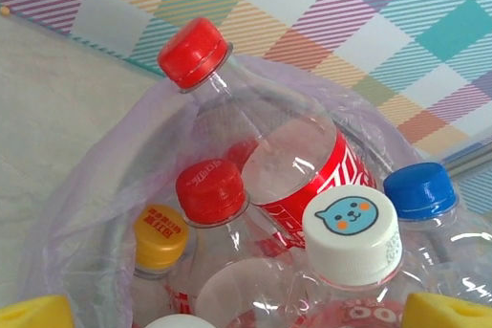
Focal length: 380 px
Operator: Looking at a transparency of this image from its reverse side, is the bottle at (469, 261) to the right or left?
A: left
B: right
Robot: A: left
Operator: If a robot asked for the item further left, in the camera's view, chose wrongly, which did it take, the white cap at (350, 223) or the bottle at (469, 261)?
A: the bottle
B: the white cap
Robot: A: the bottle
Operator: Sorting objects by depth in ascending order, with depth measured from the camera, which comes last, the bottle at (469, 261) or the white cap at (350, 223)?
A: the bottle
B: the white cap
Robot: A: the bottle
